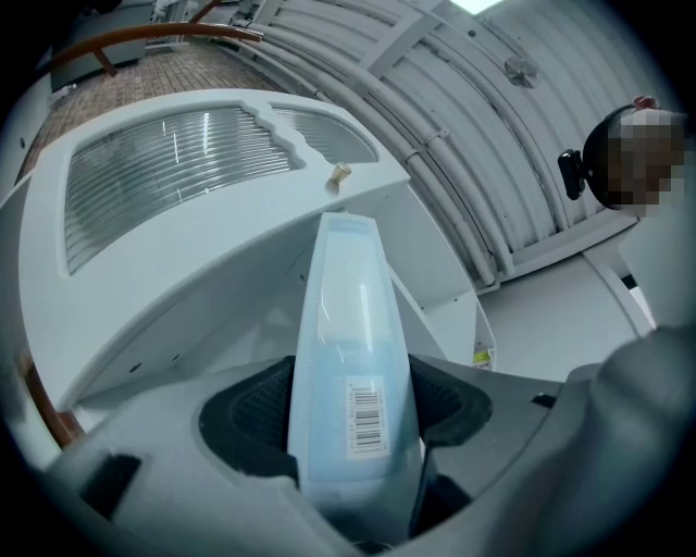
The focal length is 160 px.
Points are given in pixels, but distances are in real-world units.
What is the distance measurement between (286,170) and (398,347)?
0.609 feet

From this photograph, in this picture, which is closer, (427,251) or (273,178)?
(273,178)

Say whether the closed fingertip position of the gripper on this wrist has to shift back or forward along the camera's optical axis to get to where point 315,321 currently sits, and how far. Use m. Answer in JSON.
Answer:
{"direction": "back", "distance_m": 0.023}

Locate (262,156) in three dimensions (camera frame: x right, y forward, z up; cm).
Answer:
(-9.1, 13.9, 12.9)

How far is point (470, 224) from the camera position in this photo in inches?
43.21

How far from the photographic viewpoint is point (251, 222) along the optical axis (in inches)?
4.23

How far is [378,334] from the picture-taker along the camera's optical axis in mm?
89

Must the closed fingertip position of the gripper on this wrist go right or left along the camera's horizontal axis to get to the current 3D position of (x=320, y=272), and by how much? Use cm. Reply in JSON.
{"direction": "left", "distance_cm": 2.6}

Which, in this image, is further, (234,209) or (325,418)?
(234,209)

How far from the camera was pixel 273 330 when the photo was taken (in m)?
0.31

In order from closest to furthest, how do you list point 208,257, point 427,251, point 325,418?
point 325,418 < point 208,257 < point 427,251

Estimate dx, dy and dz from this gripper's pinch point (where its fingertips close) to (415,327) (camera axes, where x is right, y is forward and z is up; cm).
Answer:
(9.5, 12.3, -2.5)

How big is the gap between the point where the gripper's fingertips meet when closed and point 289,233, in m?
0.12

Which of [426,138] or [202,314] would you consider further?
[426,138]

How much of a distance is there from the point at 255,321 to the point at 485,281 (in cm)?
127.1

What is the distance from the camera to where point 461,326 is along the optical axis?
37.0 cm

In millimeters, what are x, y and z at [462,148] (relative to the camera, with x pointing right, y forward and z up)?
(836, 866, 939)

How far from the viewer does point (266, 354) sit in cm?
29.0

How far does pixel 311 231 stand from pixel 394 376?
18.2 centimetres

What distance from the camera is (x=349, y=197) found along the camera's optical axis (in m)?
0.19

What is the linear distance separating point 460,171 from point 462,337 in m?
0.87

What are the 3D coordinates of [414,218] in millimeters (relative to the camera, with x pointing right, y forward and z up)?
(191, 435, 168)

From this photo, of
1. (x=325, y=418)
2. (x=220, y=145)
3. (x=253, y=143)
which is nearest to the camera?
(x=325, y=418)

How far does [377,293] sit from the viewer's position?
0.335ft

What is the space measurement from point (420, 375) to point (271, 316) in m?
0.32

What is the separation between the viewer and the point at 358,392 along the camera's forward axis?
0.07 m

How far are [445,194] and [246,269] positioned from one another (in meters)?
1.06
